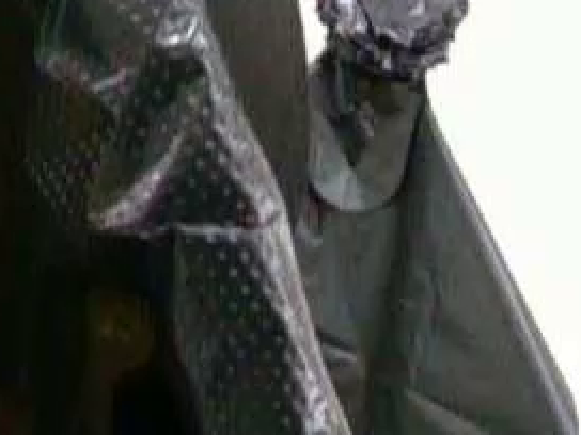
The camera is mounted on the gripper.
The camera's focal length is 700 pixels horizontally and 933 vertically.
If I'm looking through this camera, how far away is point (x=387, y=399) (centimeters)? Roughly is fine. 40 centimeters
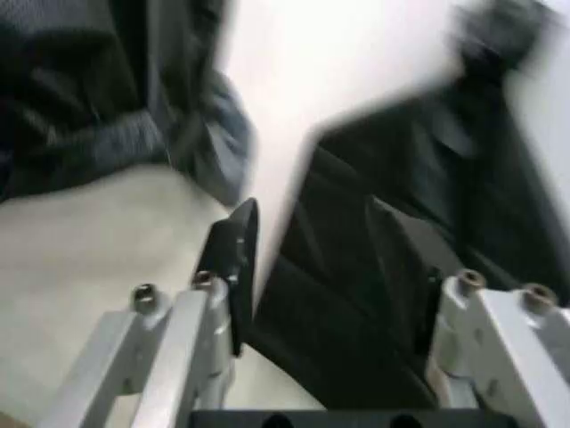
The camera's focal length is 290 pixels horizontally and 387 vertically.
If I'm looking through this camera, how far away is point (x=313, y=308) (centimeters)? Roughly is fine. 38 centimeters
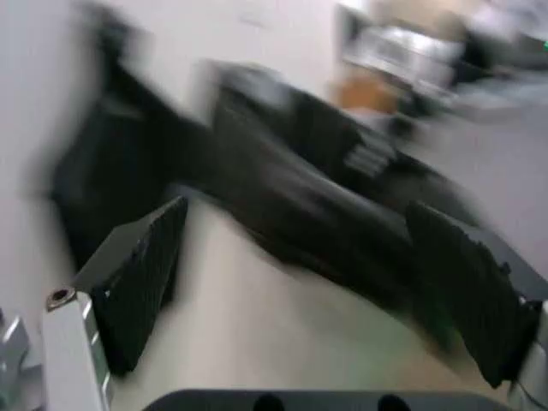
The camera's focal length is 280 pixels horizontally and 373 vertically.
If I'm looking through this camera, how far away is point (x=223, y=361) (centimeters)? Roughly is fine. 51 centimeters
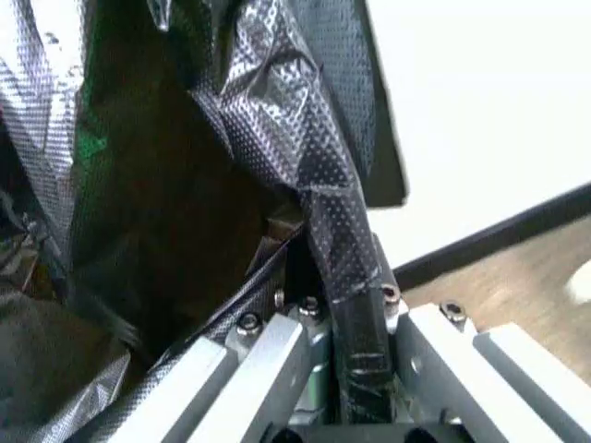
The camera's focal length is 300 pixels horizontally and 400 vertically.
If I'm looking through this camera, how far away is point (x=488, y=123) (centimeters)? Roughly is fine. 42 centimeters
